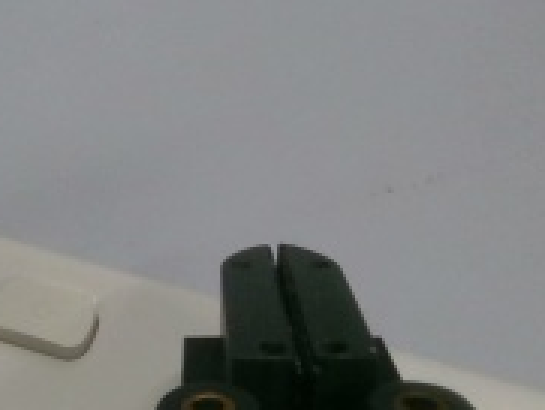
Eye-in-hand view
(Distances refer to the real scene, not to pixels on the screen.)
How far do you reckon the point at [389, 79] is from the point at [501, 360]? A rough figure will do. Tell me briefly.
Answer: My estimate is 11 centimetres.
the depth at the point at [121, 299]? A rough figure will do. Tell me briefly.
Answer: Looks like 12 centimetres.
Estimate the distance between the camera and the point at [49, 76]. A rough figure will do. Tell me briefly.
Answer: Approximately 20 centimetres.
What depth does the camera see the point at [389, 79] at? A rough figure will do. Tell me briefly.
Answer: The depth is 24 centimetres.
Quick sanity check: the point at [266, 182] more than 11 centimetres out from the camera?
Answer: Yes.
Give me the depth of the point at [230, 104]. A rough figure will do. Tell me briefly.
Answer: Approximately 21 centimetres.
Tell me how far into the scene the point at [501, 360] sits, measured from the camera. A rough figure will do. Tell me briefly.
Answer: Close to 16 centimetres.
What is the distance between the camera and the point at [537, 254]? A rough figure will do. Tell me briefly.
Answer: I'd estimate 19 centimetres.
